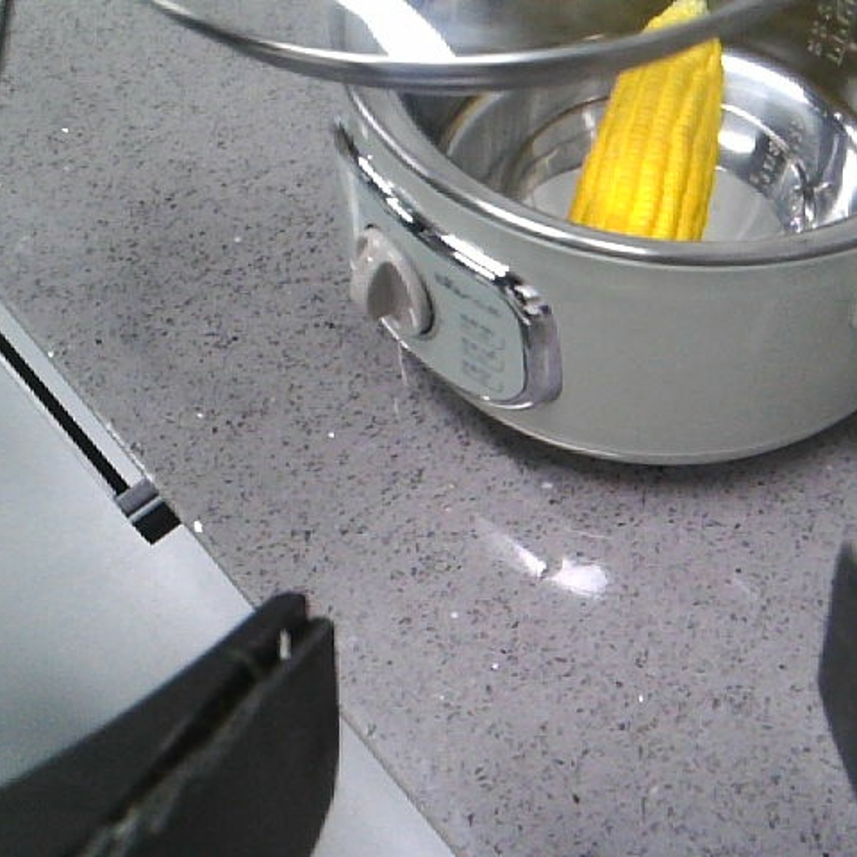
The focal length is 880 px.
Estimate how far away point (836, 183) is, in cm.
37.1
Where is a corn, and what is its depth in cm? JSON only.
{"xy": [647, 170], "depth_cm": 31.4}
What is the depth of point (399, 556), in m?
0.33
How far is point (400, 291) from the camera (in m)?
0.29
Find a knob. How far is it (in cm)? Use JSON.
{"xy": [390, 290], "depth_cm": 29.8}
